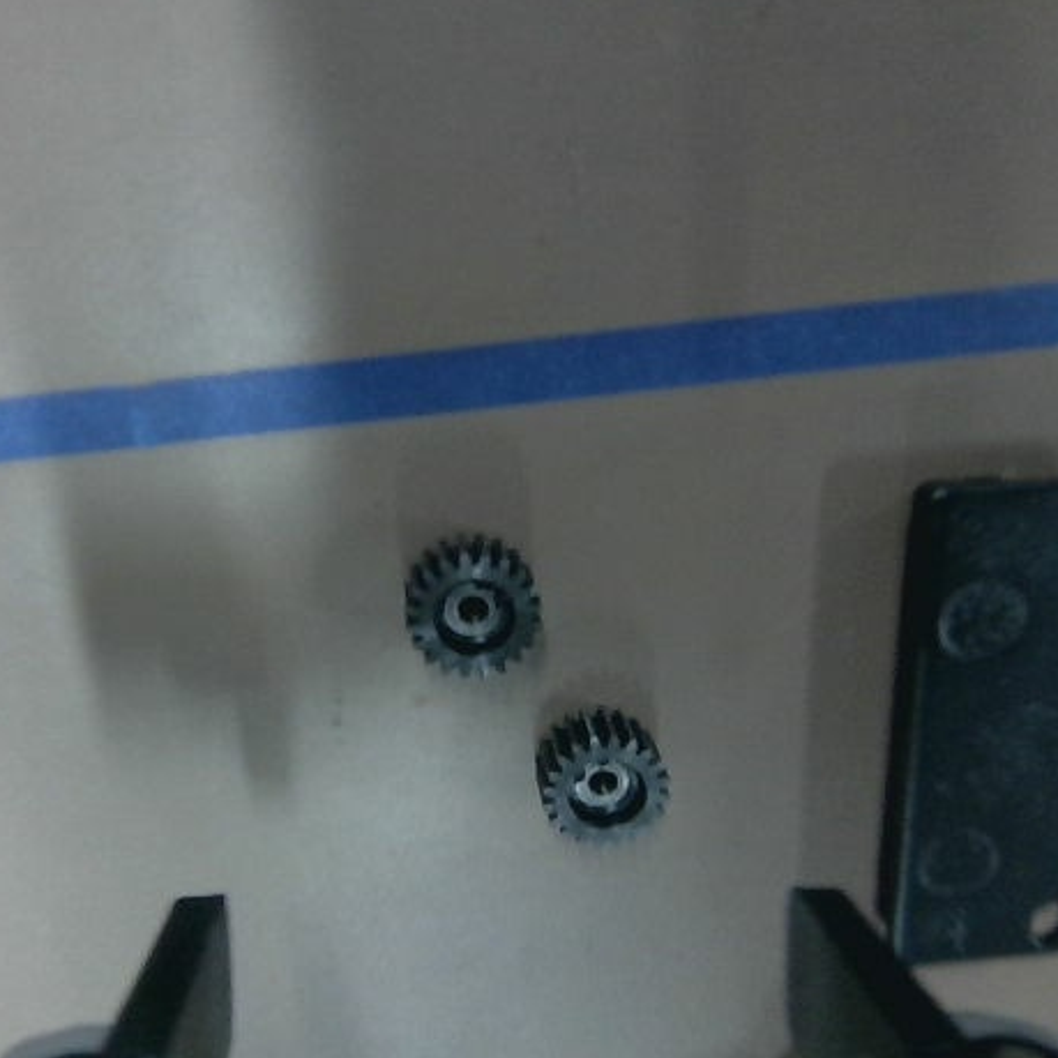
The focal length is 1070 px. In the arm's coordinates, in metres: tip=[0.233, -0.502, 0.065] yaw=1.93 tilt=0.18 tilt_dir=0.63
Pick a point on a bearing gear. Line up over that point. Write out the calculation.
Bearing gear: pixel (473, 616)
Spot straight below the gripper: (483, 819)
Error right in the image ≈ -0.002 m
Error up in the image ≈ 0.040 m
Image right, in the arm's axes = (cos(yaw), sin(yaw)) = (cos(1.93), sin(1.93)) = (-0.352, 0.936)
Image up, in the arm's axes = (-sin(yaw), cos(yaw)) = (-0.936, -0.352)
Move = error right * image right + error up * image up = -0.002 * (-0.352, 0.936) + 0.040 * (-0.936, -0.352) = (-0.037, -0.016) m
Goal = tip + move = (0.233, -0.502) + (-0.037, -0.016) = (0.196, -0.518) m
Length of the move = sqrt((-0.037)^2 + (-0.016)^2) = 0.040 m
Lined up already (within 0.02 m)? 0.040 >= 0.02, so no
